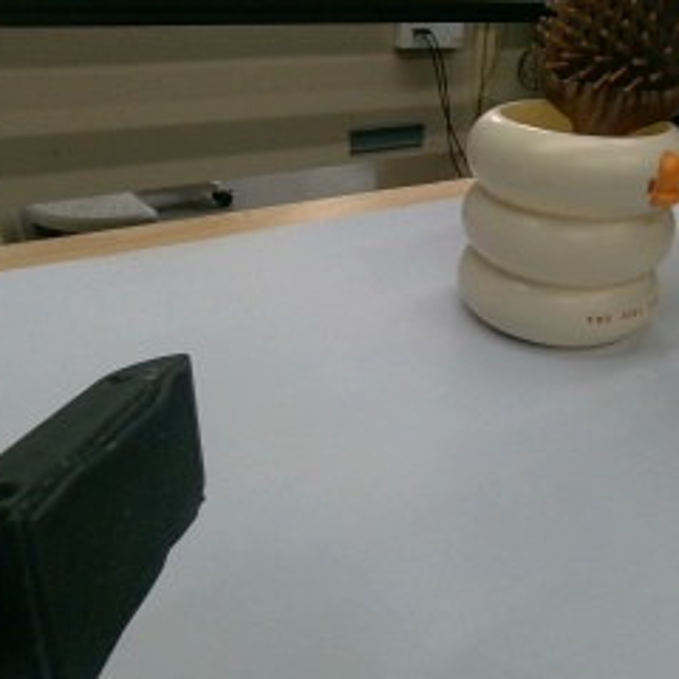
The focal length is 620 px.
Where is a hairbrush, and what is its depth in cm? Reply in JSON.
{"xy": [632, 49], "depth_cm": 26.8}
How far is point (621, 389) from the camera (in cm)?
27.1
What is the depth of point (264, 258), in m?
0.369
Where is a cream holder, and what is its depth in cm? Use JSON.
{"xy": [570, 219], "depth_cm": 26.3}
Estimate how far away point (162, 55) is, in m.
1.212
